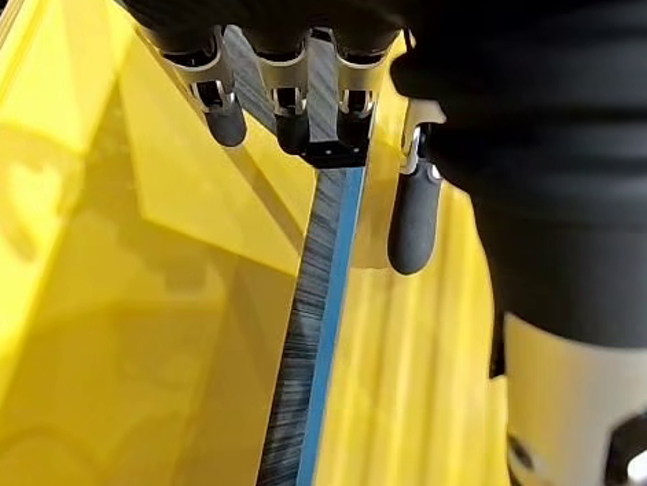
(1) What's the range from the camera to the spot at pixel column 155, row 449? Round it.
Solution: 0.41 m
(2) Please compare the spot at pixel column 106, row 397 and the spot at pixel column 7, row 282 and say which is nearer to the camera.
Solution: The spot at pixel column 7, row 282
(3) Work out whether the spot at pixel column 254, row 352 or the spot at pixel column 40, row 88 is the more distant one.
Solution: The spot at pixel column 254, row 352
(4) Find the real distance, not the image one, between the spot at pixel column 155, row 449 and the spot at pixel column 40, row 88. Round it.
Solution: 0.33 m
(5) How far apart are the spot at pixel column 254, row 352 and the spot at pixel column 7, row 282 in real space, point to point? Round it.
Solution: 0.29 m
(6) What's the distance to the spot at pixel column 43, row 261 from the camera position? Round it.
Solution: 0.33 m
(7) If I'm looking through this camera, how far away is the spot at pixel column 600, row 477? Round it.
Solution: 0.07 m
